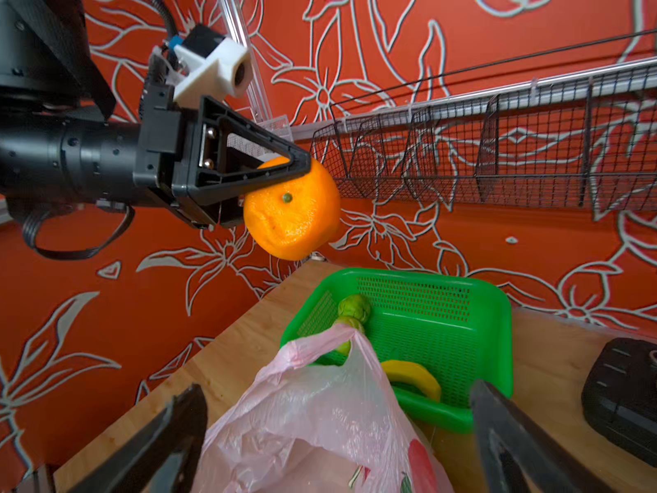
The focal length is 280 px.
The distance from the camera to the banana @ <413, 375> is 461 mm.
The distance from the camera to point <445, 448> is 396 mm.
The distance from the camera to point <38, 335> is 527 mm.
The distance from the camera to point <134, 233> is 616 mm.
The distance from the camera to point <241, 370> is 617 mm.
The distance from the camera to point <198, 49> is 212 mm.
